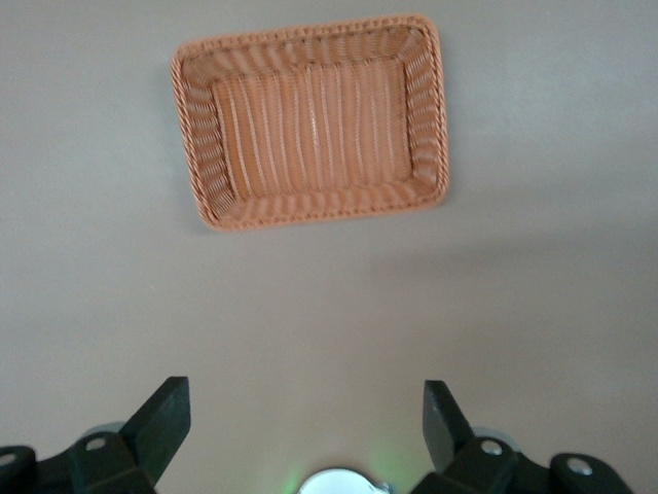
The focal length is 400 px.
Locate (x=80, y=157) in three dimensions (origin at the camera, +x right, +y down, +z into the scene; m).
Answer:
(-0.374, -0.139, 0.587)

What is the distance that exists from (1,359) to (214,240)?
41.6 cm

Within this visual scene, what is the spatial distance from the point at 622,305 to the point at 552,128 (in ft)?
1.031

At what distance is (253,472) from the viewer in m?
0.708

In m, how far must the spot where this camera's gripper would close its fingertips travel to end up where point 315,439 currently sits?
0.594

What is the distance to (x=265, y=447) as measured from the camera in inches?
27.40

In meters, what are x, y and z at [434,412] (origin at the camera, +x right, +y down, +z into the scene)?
(0.034, 0.054, 0.133)

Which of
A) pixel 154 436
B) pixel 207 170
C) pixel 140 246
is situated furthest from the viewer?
pixel 140 246

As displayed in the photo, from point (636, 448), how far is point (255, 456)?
677 mm

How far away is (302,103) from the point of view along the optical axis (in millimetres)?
570

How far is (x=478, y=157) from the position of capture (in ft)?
1.947

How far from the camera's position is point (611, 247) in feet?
2.050

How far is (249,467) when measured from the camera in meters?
0.705

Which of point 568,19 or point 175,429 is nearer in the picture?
point 175,429

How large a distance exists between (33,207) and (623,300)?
3.092 feet

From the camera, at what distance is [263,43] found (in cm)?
50.5

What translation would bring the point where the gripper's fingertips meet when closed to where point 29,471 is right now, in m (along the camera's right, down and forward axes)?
(-0.066, -0.007, -0.065)

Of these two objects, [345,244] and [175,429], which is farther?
[345,244]

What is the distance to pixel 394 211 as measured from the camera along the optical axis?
0.548 m

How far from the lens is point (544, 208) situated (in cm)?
61.1

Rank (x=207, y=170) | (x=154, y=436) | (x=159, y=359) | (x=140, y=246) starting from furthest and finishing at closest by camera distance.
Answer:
1. (x=159, y=359)
2. (x=140, y=246)
3. (x=207, y=170)
4. (x=154, y=436)

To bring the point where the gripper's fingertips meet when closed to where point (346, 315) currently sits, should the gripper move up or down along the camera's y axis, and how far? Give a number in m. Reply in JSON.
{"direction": "down", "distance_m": 0.041}

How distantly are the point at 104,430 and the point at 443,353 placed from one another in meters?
0.615

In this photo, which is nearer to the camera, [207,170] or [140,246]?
[207,170]

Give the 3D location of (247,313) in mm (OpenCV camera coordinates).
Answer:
(-137, 100, 642)

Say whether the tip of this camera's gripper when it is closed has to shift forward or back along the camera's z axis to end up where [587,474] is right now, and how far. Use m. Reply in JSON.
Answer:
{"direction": "back", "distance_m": 0.072}

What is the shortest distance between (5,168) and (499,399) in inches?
34.07
